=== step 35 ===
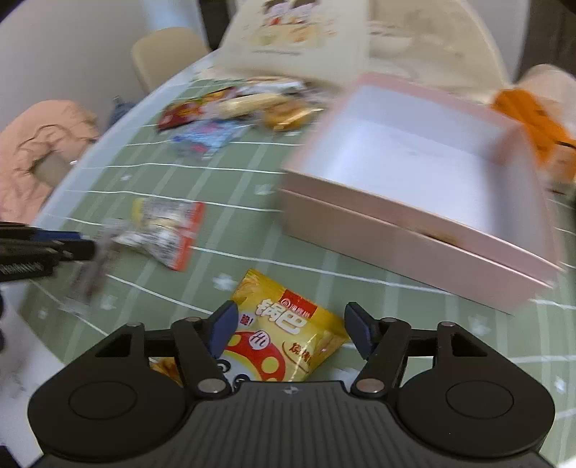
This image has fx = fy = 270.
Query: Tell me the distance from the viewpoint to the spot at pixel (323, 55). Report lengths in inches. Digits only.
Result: 12.9
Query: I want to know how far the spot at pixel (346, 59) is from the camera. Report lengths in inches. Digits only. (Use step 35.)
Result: 12.2
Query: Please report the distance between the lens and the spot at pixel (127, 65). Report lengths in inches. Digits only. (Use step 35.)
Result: 59.7
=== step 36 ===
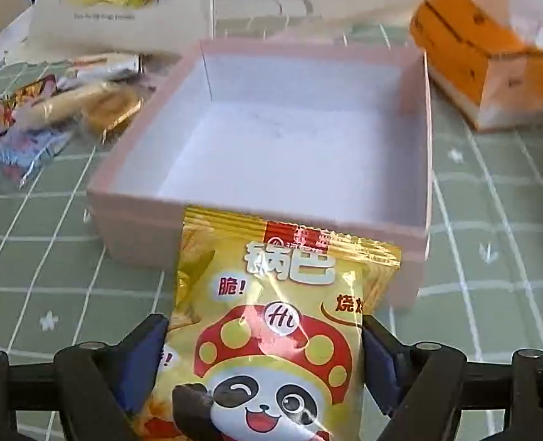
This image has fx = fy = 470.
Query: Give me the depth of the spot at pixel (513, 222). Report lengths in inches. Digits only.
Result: 12.0
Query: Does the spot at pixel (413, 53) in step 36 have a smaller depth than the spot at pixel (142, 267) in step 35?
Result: no
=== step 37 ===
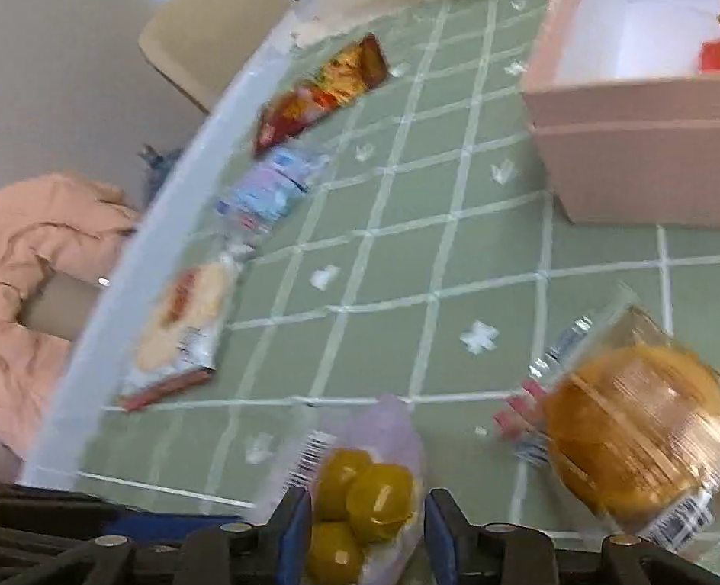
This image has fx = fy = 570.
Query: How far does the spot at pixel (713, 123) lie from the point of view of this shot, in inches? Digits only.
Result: 5.9
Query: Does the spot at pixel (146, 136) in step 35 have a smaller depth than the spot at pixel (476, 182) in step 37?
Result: no
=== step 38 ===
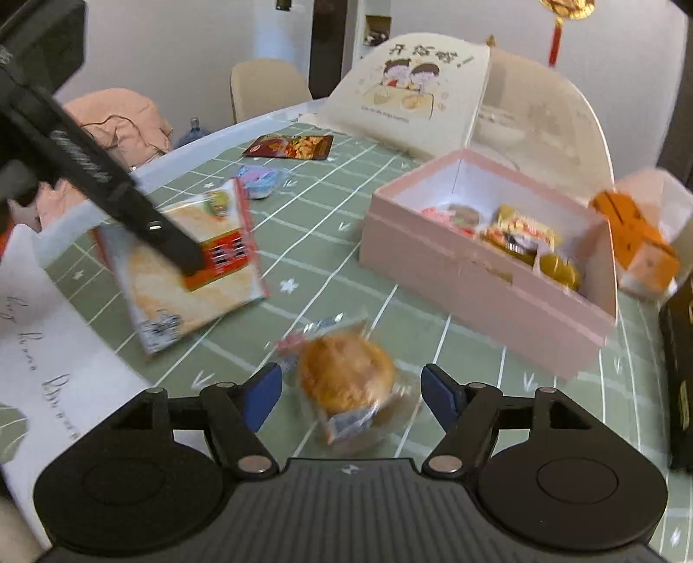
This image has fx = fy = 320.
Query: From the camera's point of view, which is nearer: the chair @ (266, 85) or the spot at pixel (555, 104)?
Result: spot at pixel (555, 104)
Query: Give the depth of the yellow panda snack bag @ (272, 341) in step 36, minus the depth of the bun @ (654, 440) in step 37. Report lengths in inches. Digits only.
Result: -0.9
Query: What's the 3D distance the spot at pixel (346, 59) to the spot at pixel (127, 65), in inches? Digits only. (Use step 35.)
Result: 87.1
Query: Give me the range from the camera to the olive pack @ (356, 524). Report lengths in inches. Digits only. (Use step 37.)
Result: 6.5
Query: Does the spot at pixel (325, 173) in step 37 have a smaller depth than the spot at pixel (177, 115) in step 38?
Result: yes
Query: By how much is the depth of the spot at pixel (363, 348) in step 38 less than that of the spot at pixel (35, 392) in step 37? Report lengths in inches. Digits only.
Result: 29.2
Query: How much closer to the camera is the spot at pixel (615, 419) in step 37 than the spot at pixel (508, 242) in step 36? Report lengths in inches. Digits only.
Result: 5.9
